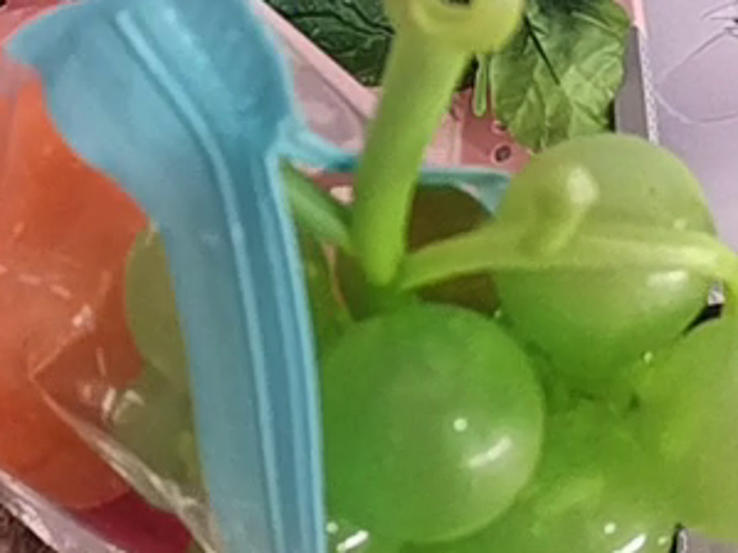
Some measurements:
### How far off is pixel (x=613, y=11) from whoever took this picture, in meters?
about 0.288 meters

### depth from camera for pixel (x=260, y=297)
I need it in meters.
about 0.054 meters

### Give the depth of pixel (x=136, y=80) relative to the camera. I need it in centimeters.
about 5.0 centimeters

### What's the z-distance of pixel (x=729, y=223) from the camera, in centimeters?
about 69.0 centimeters

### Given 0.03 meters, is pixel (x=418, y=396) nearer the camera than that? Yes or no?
no

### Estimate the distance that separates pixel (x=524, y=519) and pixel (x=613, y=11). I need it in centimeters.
about 26.6 centimeters

